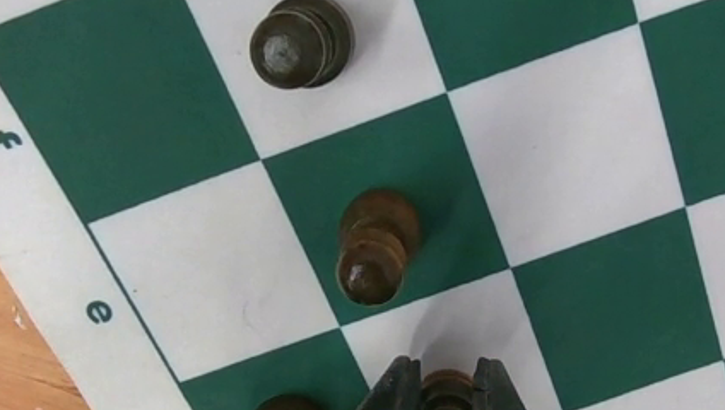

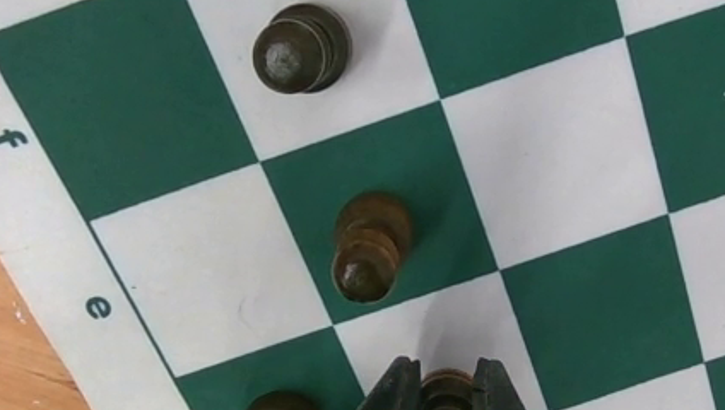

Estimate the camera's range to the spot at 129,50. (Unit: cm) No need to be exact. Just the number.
15

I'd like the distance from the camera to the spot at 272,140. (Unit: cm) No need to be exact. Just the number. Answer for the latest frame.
15

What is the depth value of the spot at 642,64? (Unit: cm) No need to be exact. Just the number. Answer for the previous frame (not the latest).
13

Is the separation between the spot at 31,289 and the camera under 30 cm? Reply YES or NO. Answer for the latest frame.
YES

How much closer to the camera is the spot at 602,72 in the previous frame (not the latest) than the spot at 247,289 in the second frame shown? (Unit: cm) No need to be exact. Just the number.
2

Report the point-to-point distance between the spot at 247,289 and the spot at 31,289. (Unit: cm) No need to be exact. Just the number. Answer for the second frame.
4

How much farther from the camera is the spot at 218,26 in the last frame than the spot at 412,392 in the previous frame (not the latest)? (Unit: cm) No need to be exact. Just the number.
2

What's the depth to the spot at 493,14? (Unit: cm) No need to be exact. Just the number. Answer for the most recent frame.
14

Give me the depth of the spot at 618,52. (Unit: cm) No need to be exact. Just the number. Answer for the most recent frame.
14

